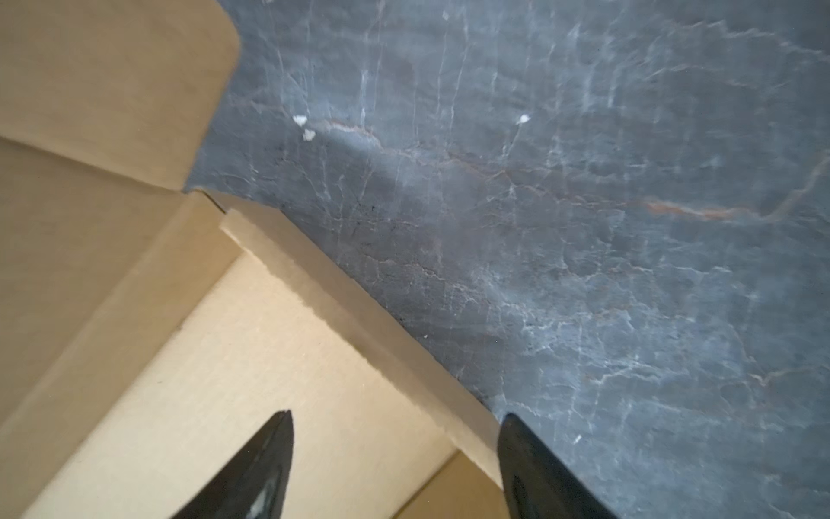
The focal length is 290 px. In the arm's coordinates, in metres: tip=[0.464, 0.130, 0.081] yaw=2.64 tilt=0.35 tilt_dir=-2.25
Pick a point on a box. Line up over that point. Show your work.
Box: at (183, 321)
Going straight down, the gripper lands at: (386, 343)
Gap right in the image ~ -0.104 m
Gap up in the image ~ 0.015 m
Image right, in the arm's axes = (cos(yaw), sin(yaw)) = (cos(2.64), sin(2.64)) = (-0.877, 0.481)
Image up, in the arm's axes = (-sin(yaw), cos(yaw)) = (-0.481, -0.877)
Move = gap right * image right + gap up * image up = -0.104 * (-0.877, 0.481) + 0.015 * (-0.481, -0.877) = (0.084, -0.063) m
Target = tip + move = (0.464, 0.130) + (0.084, -0.063) = (0.548, 0.067) m
Distance to move = sqrt(0.084**2 + (-0.063)**2) = 0.105 m
Lined up already (within 0.02 m)? 0.105 >= 0.02, so no
